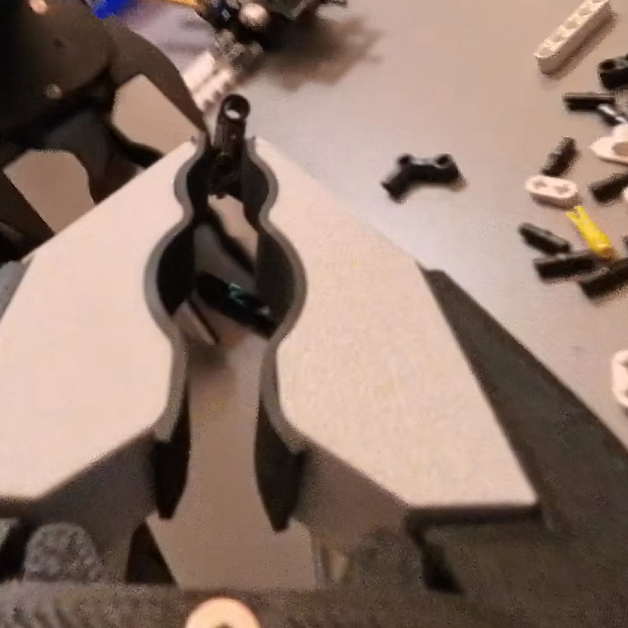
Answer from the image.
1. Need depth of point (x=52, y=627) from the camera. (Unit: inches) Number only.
2.1
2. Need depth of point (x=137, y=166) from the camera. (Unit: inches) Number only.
10.5
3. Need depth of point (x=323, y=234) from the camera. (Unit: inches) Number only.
4.0
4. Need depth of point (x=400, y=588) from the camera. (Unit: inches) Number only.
2.5
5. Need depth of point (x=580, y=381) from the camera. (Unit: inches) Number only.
7.3
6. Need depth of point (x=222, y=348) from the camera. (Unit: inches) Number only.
9.8
